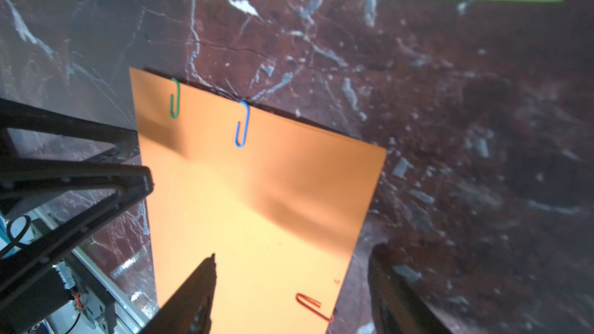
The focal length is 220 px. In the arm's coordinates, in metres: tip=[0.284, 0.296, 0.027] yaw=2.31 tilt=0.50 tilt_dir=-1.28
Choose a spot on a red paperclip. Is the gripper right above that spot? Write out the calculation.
Red paperclip: at (300, 297)
Where the gripper would land: (307, 244)
Gap right in the image: about -0.004 m
Gap up in the image: about -0.034 m
Image right, in the arm's axes = (cos(yaw), sin(yaw)) = (cos(2.31), sin(2.31)) = (-0.674, 0.739)
Image up, in the arm's axes = (-sin(yaw), cos(yaw)) = (-0.739, -0.674)
Move = gap right * image right + gap up * image up = -0.004 * (-0.674, 0.739) + (-0.034) * (-0.739, -0.674) = (0.028, 0.020) m
New position = tip + move = (0.284, 0.296) + (0.028, 0.020) = (0.312, 0.316) m
Length of the move = sqrt(0.028^2 + 0.020^2) = 0.034 m
Lined up (within 0.02 m)? 0.034 >= 0.02, so no
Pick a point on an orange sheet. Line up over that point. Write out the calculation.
Orange sheet: at (269, 204)
Where the gripper would land: (307, 244)
Gap right in the image: about -0.022 m
Gap up in the image: about 0.015 m
Image right, in the arm's axes = (cos(yaw), sin(yaw)) = (cos(2.31), sin(2.31)) = (-0.674, 0.739)
Image up, in the arm's axes = (-sin(yaw), cos(yaw)) = (-0.739, -0.674)
Move = gap right * image right + gap up * image up = -0.022 * (-0.674, 0.739) + 0.015 * (-0.739, -0.674) = (0.004, -0.026) m
New position = tip + move = (0.284, 0.296) + (0.004, -0.026) = (0.288, 0.270) m
Length of the move = sqrt(0.004^2 + (-0.026)^2) = 0.026 m
Lined up before the move (within 0.02 m)? 0.026 >= 0.02, so no
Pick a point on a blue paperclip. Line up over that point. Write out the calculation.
Blue paperclip: at (240, 145)
Where the gripper would land: (307, 244)
Gap right in the image: about -0.037 m
Gap up in the image: about 0.042 m
Image right, in the arm's axes = (cos(yaw), sin(yaw)) = (cos(2.31), sin(2.31)) = (-0.674, 0.739)
Image up, in the arm's axes = (-sin(yaw), cos(yaw)) = (-0.739, -0.674)
Move = gap right * image right + gap up * image up = -0.037 * (-0.674, 0.739) + 0.042 * (-0.739, -0.674) = (-0.006, -0.056) m
New position = tip + move = (0.284, 0.296) + (-0.006, -0.056) = (0.278, 0.240) m
Length of the move = sqrt((-0.006)^2 + (-0.056)^2) = 0.056 m
Lined up before the move (within 0.02 m)? 0.056 >= 0.02, so no
